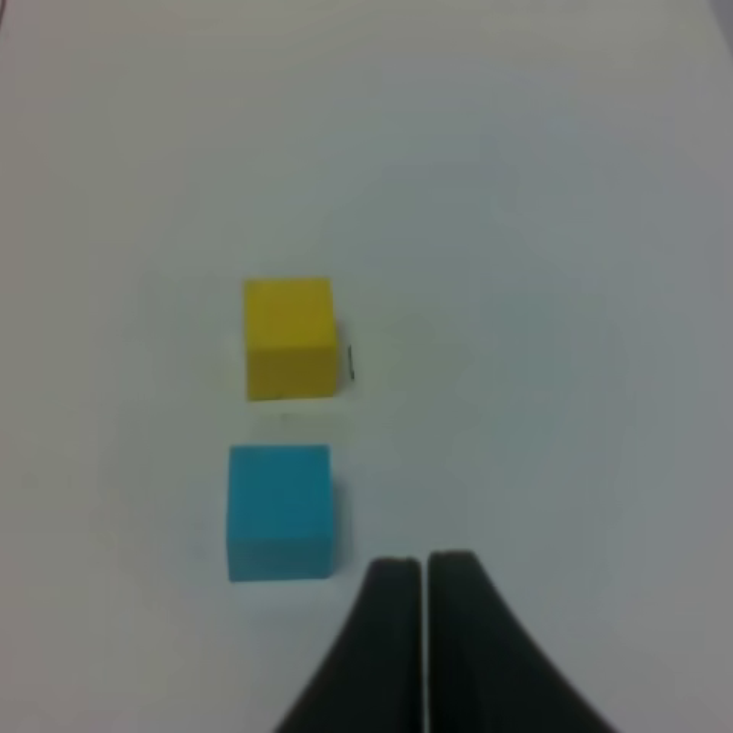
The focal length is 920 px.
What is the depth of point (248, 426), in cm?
40.3
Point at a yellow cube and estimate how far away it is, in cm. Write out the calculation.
Pixel: (292, 332)
Opposite edges: (289, 280), (294, 397)
Size in the image = √((294 − 289)² + (397 − 280)²) = 117 px
True size ≈ 5.2 cm
Distance from the camera = focal length × true size / size in the image = 920 × 5.2 / 117 = 40.9 cm
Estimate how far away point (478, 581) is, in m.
0.104
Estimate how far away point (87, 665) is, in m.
0.334
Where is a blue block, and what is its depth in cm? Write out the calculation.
Pixel: (281, 495)
Opposite edges: (280, 446), (280, 579)
Size in the image = 579 − 446 = 133 px
True size ≈ 5.2 cm
Distance from the camera = focal length × true size / size in the image = 920 × 5.2 / 133 = 36.0 cm
